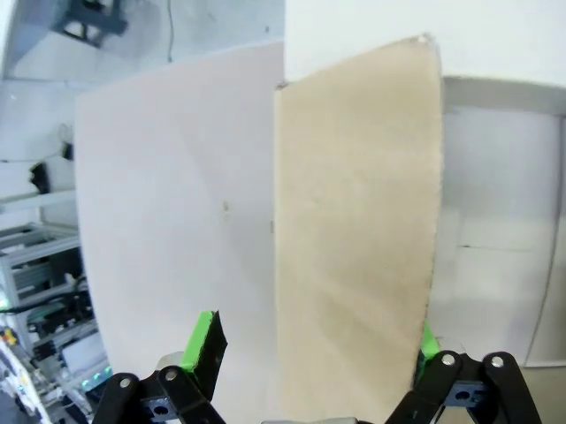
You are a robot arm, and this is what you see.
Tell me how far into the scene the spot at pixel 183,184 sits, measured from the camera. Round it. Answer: About 36 cm
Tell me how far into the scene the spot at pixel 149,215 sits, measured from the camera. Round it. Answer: About 39 cm
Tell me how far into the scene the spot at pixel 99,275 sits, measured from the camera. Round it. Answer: About 47 cm
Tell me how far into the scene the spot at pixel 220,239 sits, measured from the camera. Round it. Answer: About 35 cm
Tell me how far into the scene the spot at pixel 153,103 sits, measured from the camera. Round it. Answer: About 36 cm
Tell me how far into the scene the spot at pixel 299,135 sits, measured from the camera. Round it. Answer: About 18 cm
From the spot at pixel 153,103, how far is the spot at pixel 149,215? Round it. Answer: About 14 cm
